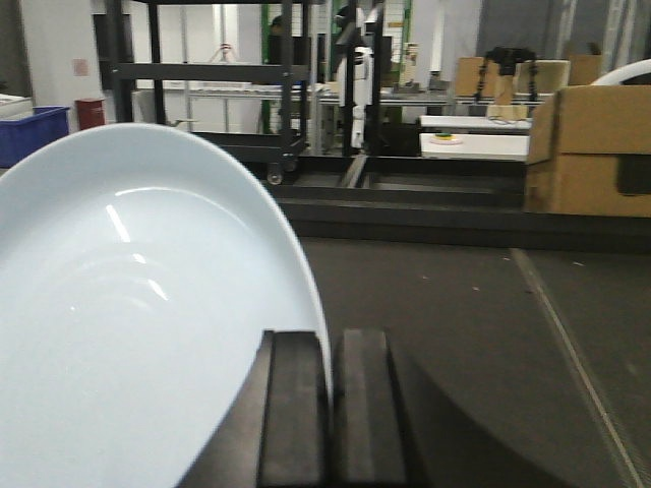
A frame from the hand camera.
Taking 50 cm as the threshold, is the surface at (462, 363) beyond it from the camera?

yes

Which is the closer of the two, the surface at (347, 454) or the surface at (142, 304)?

the surface at (347, 454)

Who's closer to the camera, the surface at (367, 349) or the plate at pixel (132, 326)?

the surface at (367, 349)

